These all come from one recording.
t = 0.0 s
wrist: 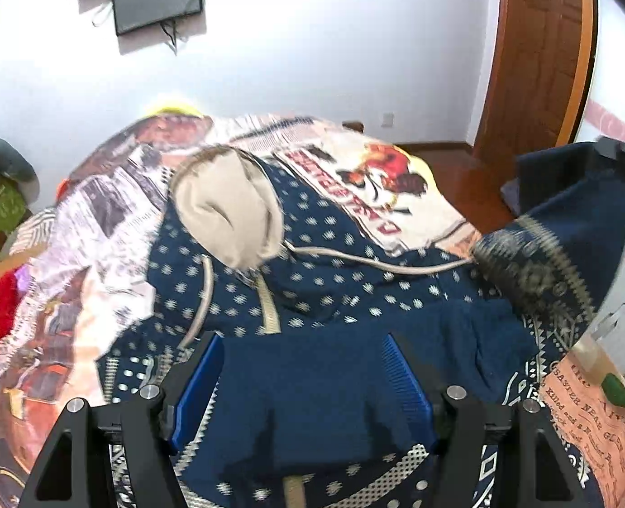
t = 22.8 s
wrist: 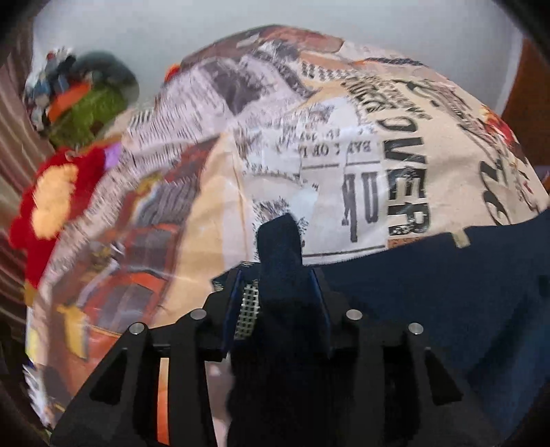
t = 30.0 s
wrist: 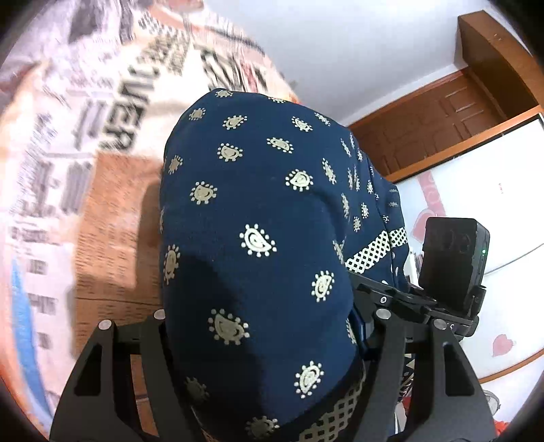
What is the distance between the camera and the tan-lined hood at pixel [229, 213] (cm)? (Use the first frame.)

roughly 31.4 centimeters

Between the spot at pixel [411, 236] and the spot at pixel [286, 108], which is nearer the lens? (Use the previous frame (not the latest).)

the spot at pixel [411, 236]

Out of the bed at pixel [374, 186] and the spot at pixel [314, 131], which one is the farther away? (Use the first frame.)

the spot at pixel [314, 131]

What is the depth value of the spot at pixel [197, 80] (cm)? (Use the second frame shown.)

roughly 30.3 centimeters

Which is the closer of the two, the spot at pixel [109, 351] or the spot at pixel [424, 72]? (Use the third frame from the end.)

the spot at pixel [109, 351]

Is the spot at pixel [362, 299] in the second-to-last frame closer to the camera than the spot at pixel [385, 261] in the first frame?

yes

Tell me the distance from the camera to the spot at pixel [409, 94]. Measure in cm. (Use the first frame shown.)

roughly 151.4 centimeters

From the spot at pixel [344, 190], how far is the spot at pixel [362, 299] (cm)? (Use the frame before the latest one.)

roughly 8.9 centimeters

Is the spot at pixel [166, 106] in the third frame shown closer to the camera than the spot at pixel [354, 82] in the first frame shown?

yes

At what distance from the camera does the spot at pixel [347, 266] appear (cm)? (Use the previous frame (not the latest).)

roughly 15.6 centimeters

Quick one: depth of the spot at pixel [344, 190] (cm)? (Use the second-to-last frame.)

roughly 17.0 centimeters

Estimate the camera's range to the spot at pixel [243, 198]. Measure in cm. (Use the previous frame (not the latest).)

roughly 19.1 centimeters

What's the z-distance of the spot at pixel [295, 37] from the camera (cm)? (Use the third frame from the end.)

roughly 107.5 centimeters

